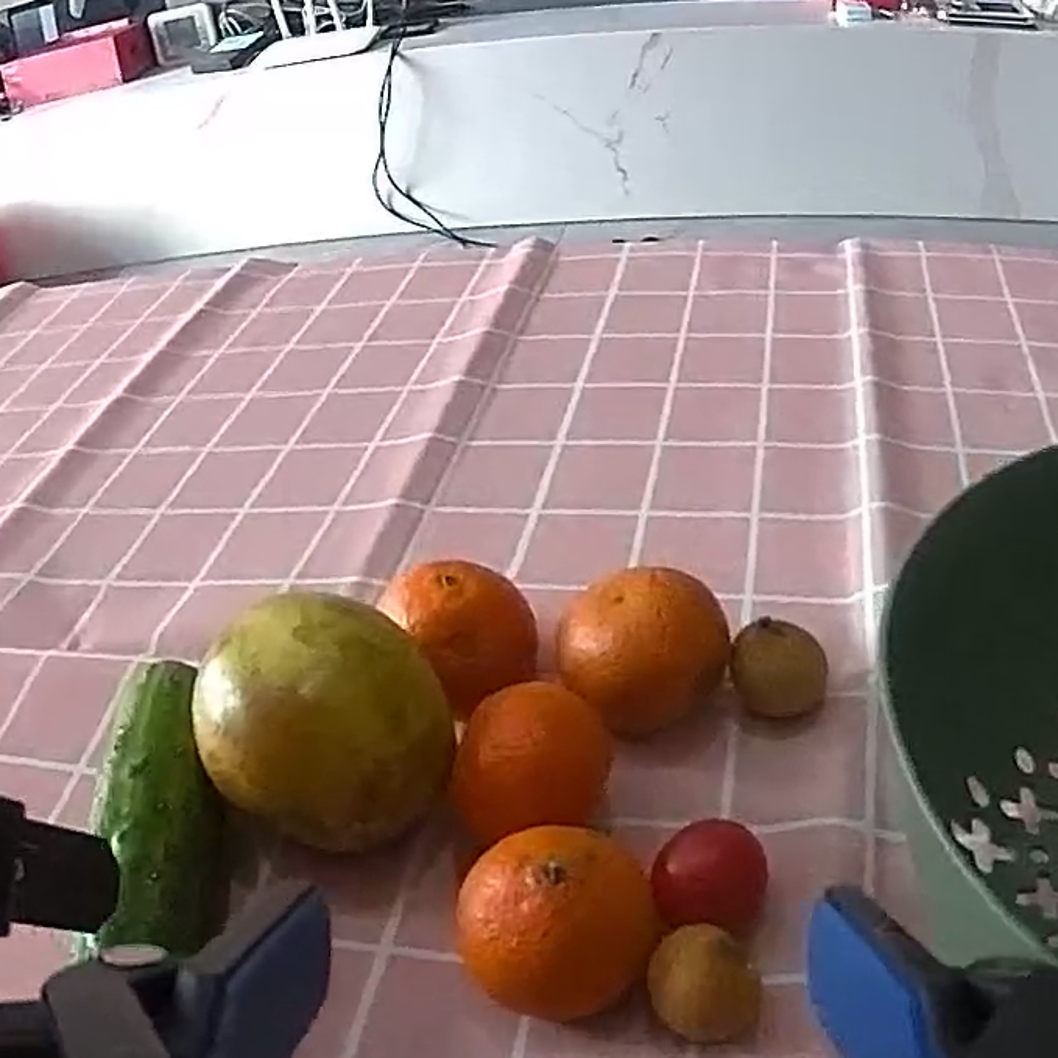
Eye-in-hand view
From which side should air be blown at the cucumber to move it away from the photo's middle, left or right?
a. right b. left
a.
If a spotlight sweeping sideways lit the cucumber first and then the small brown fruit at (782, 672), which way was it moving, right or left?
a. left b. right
b.
